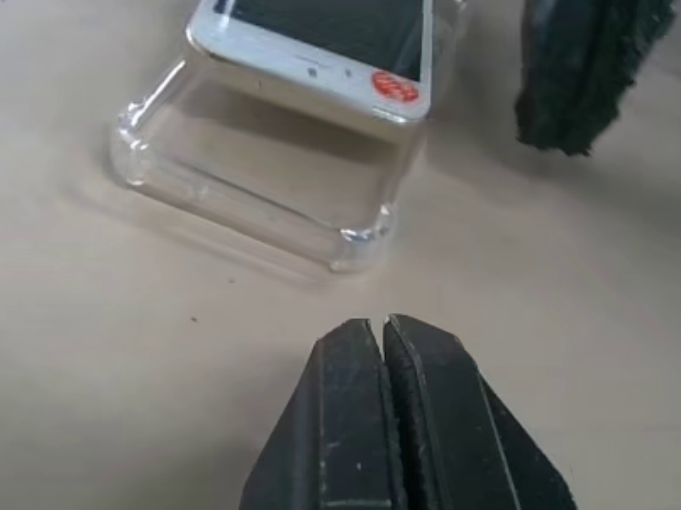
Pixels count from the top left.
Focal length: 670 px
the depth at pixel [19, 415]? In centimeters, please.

The camera is 9.5 cm from pixel [19, 415].

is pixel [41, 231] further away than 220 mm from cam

No

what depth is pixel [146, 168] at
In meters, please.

I'd estimate 0.134 m.

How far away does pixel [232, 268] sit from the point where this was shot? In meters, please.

About 0.126 m.

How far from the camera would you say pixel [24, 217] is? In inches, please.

I'd estimate 4.7 in.

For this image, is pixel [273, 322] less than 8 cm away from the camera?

No

